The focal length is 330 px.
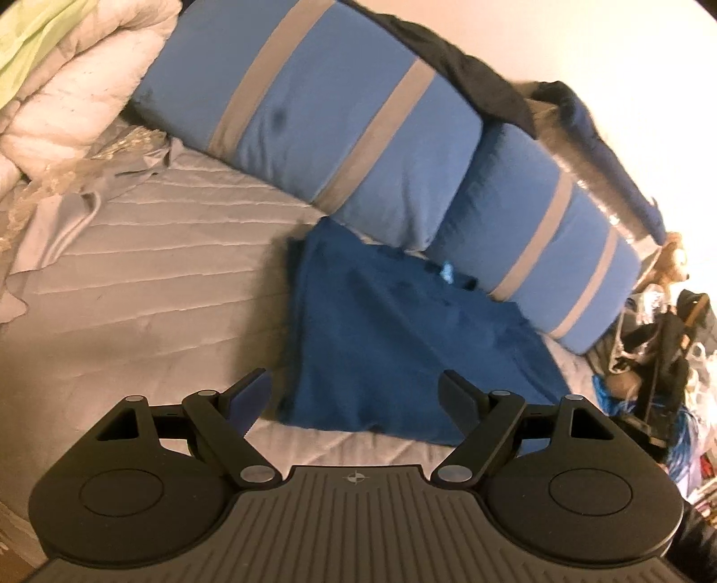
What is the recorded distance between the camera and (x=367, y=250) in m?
0.484

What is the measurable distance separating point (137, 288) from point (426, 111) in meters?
0.475

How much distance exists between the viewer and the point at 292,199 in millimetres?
506

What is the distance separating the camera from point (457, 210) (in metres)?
0.556

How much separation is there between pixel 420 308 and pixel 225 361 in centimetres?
28.2

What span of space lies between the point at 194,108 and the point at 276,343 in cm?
36.0

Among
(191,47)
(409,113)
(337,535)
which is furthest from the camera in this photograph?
(409,113)

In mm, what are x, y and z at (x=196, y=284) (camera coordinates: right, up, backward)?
(-158, 14, -299)

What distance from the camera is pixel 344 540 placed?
4.3cm

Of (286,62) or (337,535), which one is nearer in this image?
(337,535)

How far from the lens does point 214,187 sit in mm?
426

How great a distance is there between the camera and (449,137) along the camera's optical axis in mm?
493

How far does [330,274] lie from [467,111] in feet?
1.291

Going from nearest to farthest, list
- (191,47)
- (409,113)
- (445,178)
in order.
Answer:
(191,47) → (409,113) → (445,178)

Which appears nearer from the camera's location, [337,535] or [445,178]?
[337,535]

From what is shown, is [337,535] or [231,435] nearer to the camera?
[337,535]

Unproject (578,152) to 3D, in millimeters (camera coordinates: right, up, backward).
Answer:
(519, 340, -585)

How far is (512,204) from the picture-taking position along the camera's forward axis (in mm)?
542

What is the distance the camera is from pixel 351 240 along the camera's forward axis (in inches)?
17.64

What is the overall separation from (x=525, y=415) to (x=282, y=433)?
205mm

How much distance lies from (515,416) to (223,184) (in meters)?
0.477

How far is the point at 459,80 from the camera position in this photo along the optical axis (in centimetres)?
45.9

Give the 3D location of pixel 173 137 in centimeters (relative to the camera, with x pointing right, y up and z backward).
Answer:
(-27.5, 24.3, -40.1)
